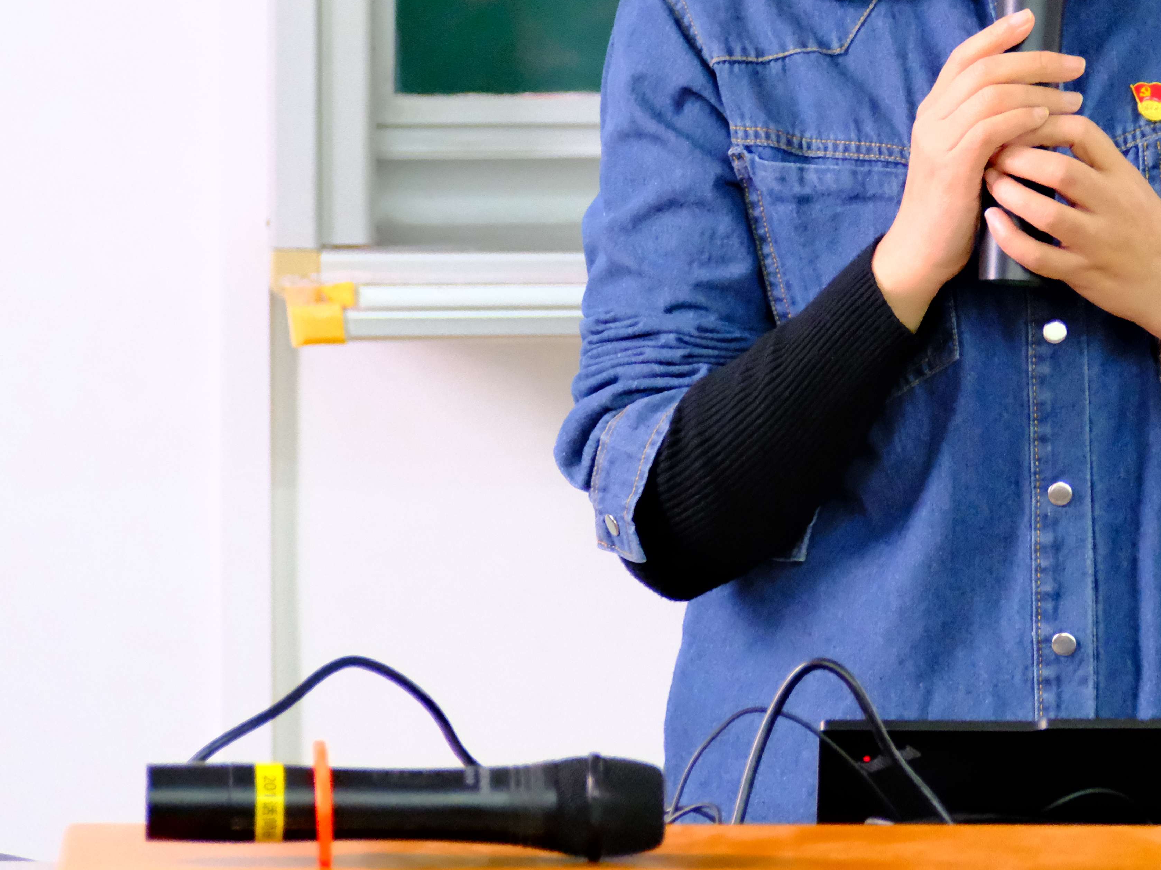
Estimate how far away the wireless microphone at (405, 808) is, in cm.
608.0
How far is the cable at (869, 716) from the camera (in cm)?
642.0
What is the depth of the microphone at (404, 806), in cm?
608.0
